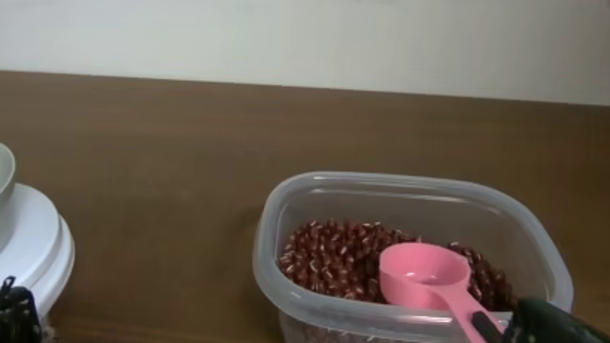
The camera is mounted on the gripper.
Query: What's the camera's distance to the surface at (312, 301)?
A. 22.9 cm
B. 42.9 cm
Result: A
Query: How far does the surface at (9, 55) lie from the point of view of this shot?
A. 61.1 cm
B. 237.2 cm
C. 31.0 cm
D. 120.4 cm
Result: A
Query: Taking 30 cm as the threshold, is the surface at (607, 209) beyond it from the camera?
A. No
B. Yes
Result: B
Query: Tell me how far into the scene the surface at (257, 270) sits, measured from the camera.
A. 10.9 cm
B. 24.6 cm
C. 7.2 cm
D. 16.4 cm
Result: B
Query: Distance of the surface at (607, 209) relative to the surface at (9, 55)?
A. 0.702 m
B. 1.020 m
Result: A
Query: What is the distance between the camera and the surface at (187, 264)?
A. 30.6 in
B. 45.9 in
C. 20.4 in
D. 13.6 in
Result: D
